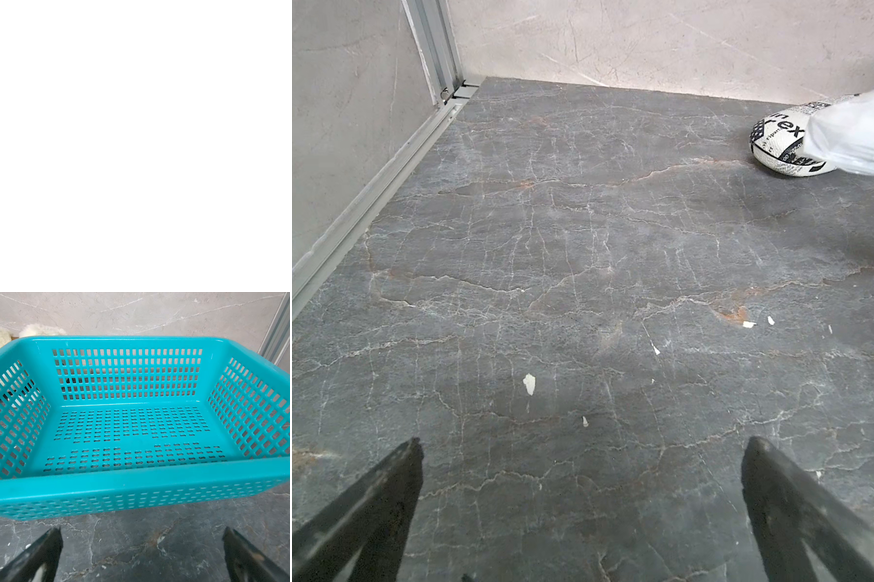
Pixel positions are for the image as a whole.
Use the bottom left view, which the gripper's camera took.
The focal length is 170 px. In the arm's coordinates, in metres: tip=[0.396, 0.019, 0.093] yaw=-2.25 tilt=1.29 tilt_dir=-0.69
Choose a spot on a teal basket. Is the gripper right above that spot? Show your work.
Teal basket: pixel (147, 482)
Spot straight below the gripper: (141, 571)
Gap right in the image ≈ -0.001 m
Gap up in the image ≈ 0.020 m
Image right, in the arm's axes = (cos(yaw), sin(yaw)) = (cos(-2.25), sin(-2.25)) = (-0.628, -0.778)
Image up, in the arm's axes = (-sin(yaw), cos(yaw)) = (0.778, -0.628)
Move = gap right × image right + gap up × image up = -0.001 × (-0.628, -0.778) + 0.020 × (0.778, -0.628) = (0.016, -0.012) m
New position = tip + move = (0.396, 0.019) + (0.016, -0.012) = (0.412, 0.007) m
Length of the move = √(0.016² + (-0.012)²) = 0.02000 m
Lined up (within 0.02 m)? 0.02000 ≥ 0.02, so no
